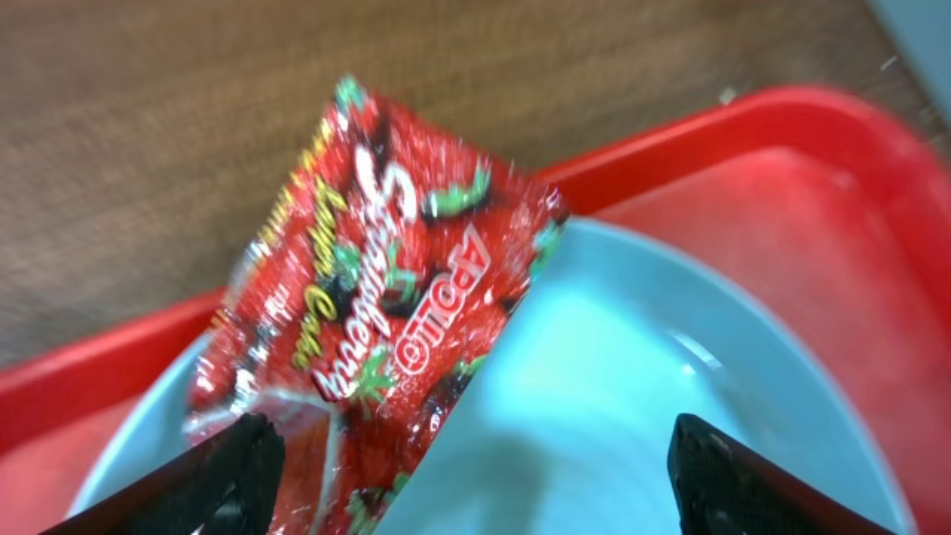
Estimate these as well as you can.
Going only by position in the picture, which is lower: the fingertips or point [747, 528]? Point [747, 528]
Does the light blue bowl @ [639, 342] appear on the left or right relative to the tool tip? Right
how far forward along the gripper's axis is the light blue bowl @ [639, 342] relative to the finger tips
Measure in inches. 1.4 inches
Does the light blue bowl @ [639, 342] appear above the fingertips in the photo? Yes
